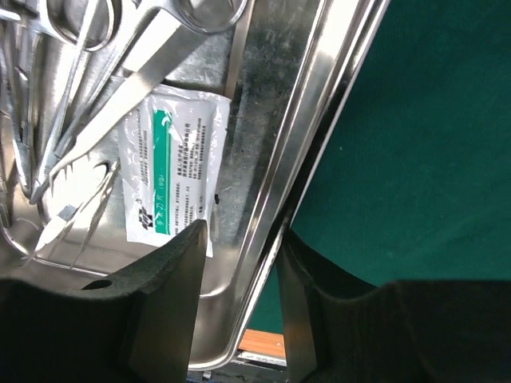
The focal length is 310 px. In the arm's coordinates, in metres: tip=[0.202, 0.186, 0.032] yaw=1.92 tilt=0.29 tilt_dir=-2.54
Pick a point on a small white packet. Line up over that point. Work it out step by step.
Small white packet: at (172, 135)
Spot straight below the gripper: (243, 208)
Offset right in the picture ≈ -0.032 m
Offset up in the picture ≈ 0.041 m
Picture right, in the arm's axes = (cos(yaw), sin(yaw)) = (cos(1.92), sin(1.92)) = (-0.342, 0.940)
Picture up, in the arm's axes = (-sin(yaw), cos(yaw)) = (-0.940, -0.342)
Move = offset right × picture right + offset up × picture up = -0.032 × (-0.342, 0.940) + 0.041 × (-0.940, -0.342) = (-0.028, -0.044) m
New position = tip + move = (0.202, 0.186) + (-0.028, -0.044) = (0.174, 0.142) m
Distance to move = √((-0.028)² + (-0.044)²) = 0.052 m
Lined up to begin with (within 0.02 m)? 0.052 ≥ 0.02, so no
